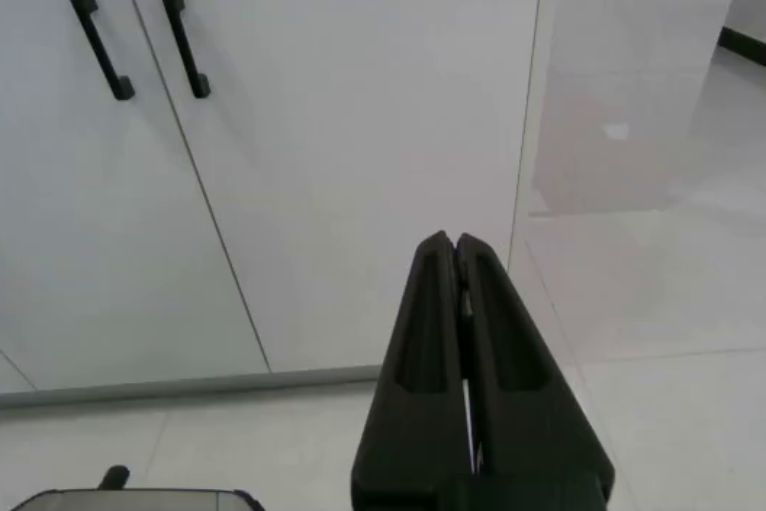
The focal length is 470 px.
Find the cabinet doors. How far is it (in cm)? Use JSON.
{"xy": [322, 174], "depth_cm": 56.7}
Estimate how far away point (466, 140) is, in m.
0.550
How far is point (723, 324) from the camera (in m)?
0.942
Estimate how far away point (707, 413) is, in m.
0.802
